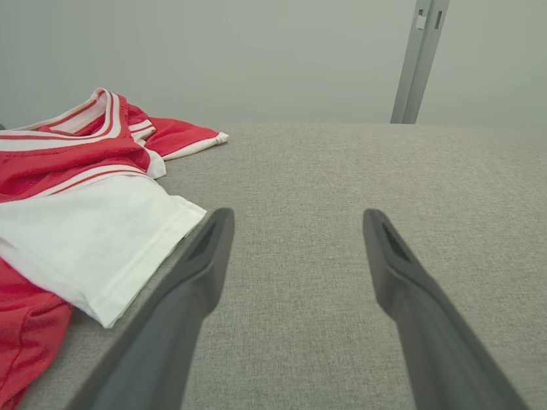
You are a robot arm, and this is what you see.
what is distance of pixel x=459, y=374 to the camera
60 mm
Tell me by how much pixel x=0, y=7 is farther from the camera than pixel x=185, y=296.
492 mm
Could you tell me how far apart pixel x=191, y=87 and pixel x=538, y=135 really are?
608 mm
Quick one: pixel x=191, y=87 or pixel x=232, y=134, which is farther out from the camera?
Pixel x=191, y=87
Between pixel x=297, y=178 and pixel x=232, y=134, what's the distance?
128 mm
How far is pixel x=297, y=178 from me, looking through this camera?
320 mm
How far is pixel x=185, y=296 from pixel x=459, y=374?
61 mm
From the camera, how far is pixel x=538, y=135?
412 mm
